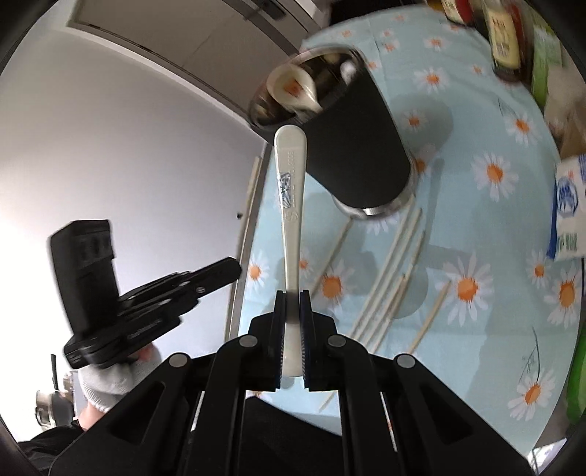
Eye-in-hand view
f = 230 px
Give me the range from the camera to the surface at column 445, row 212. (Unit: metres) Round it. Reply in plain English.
It's roughly 0.20 m from the lens.
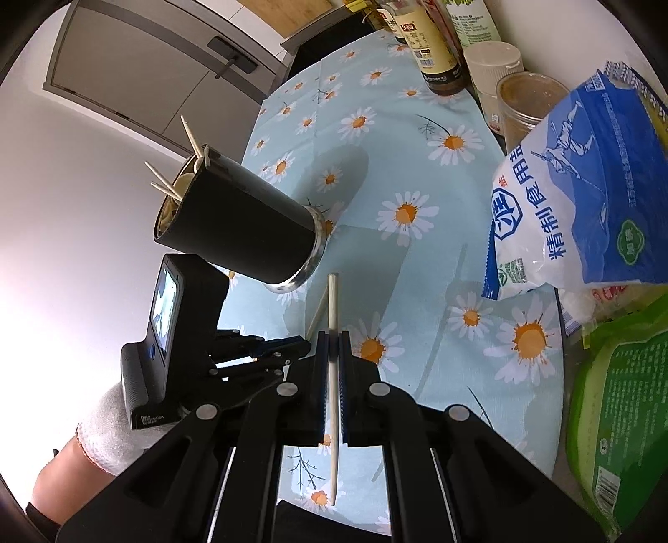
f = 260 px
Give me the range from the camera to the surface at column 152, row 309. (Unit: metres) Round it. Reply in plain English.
It's roughly 0.16 m from the lens.
